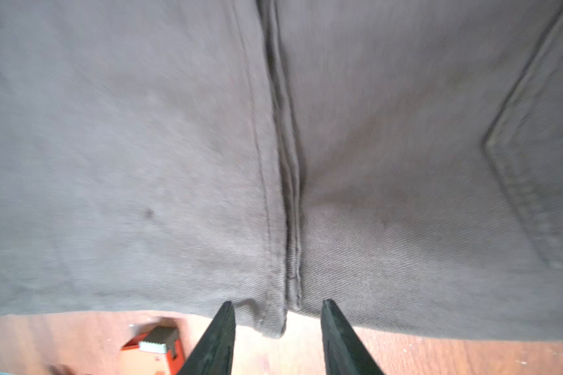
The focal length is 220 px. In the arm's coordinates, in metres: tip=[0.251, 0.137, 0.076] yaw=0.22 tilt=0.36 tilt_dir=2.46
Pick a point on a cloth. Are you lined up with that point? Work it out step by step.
Cloth: pixel (276, 155)
Where the gripper would land: (297, 251)
Error right in the picture ≈ -0.013 m
Error up in the picture ≈ 0.061 m
Picture right, in the arm's axes = (cos(yaw), sin(yaw)) = (cos(0.22), sin(0.22)) = (0.976, 0.218)
Picture up, in the arm's axes = (-sin(yaw), cos(yaw)) = (-0.218, 0.976)
Move = error right · picture right + error up · picture up = -0.013 · (0.976, 0.218) + 0.061 · (-0.218, 0.976) = (-0.026, 0.057) m
New position = tip + move = (0.251, 0.137) + (-0.026, 0.057) = (0.225, 0.194) m
Length of the move = √((-0.026)² + 0.057²) = 0.063 m
Lined up (within 0.02 m)? 0.063 ≥ 0.02, so no
